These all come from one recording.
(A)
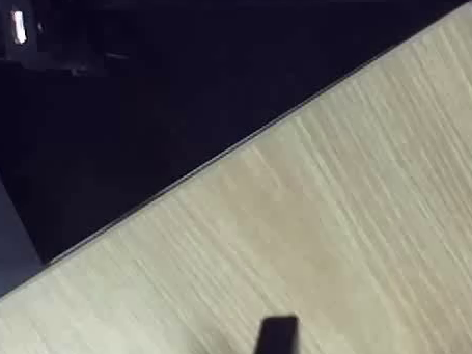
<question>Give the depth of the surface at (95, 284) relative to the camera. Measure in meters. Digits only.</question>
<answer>0.463</answer>
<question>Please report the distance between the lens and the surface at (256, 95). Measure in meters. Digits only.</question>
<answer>1.206</answer>
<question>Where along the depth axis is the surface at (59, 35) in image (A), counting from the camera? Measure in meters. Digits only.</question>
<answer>0.473</answer>
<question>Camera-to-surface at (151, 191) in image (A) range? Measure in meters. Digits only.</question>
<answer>1.255</answer>
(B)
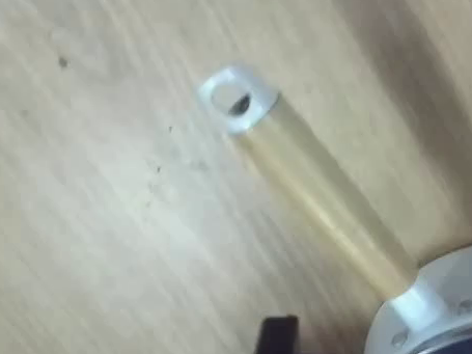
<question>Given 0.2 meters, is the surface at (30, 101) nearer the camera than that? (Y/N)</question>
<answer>N</answer>
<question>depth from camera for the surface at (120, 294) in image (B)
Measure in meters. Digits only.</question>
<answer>0.446</answer>
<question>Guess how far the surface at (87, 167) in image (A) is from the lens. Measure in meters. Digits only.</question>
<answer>1.261</answer>
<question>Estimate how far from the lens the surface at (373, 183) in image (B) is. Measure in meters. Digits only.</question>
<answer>0.380</answer>
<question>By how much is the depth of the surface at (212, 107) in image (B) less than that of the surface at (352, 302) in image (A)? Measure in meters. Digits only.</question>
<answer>0.169</answer>
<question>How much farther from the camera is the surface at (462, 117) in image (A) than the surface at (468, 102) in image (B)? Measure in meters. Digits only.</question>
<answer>0.068</answer>
